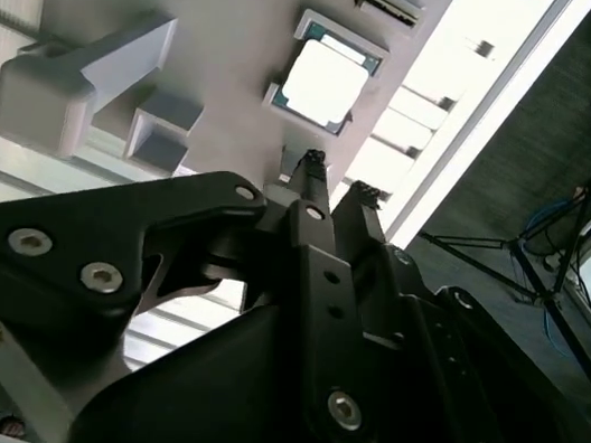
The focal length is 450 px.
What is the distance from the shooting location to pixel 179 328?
42.1cm

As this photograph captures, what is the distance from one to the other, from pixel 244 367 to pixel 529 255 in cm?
142.8

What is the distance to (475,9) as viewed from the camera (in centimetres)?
26.4

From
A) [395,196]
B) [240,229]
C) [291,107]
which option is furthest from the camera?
[395,196]

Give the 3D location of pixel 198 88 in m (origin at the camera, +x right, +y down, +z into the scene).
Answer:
(-0.063, -0.087, 0.292)

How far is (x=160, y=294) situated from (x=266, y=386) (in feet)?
0.136

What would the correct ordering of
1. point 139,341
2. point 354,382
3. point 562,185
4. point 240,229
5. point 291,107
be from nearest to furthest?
point 354,382, point 240,229, point 291,107, point 139,341, point 562,185

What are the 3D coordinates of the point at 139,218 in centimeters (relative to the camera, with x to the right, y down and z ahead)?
(-3.0, -0.1, 8.6)

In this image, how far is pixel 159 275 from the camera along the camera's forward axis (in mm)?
97

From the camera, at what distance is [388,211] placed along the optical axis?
0.344m

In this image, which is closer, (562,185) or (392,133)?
(392,133)

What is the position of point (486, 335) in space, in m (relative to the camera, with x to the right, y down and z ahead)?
(0.046, 0.027, 0.105)

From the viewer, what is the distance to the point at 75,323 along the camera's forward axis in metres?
0.066

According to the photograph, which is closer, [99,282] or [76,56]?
[99,282]

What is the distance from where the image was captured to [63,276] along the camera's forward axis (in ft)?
0.221

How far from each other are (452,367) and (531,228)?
4.143ft

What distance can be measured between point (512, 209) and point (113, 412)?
1.412 meters

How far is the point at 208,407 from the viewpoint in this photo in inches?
2.45

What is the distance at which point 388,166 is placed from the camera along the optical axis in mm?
323

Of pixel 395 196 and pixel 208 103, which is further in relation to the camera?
pixel 395 196

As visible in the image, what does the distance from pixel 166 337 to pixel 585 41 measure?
115.0 cm

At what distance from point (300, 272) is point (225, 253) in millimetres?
23

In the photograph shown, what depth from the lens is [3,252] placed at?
0.217ft
